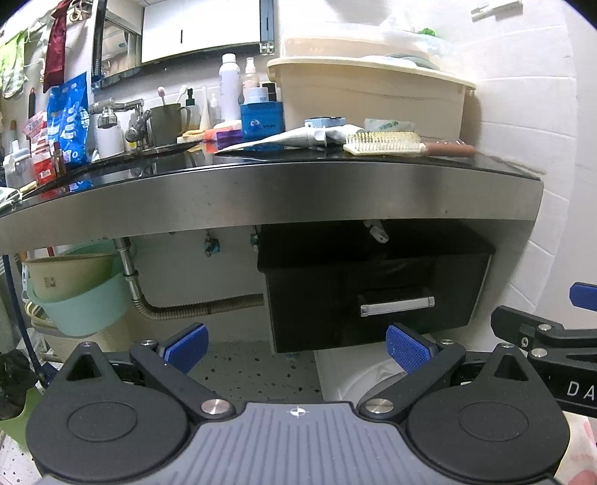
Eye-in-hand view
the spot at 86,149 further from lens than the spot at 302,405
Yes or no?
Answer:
Yes.
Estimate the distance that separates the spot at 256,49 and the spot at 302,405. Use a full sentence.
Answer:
Taking depth into account, the spot at 256,49 and the spot at 302,405 are 32.3 in apart.
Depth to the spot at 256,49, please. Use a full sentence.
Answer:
From the viewpoint of this photo, the spot at 256,49 is 23.4 in away.
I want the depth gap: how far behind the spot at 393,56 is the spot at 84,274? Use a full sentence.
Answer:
Along the viewing axis, the spot at 84,274 lies beyond the spot at 393,56 by 4.7 in.
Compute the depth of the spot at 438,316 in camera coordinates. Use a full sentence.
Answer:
From the lens, the spot at 438,316 is about 19.8 in away.
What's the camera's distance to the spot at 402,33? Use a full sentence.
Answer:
The camera depth at the spot at 402,33 is 18.6 in.
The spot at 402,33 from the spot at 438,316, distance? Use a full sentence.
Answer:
The direct distance between the spot at 402,33 and the spot at 438,316 works out to 26.3 in.
